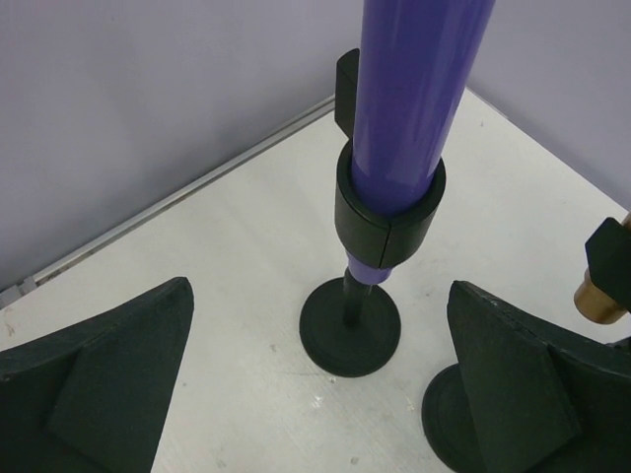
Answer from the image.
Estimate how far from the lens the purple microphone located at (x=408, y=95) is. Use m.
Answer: 0.122
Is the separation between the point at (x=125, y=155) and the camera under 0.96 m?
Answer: Yes.
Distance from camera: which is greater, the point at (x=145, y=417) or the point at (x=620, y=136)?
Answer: point at (x=620, y=136)
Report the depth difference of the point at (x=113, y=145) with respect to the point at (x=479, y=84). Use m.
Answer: -0.140
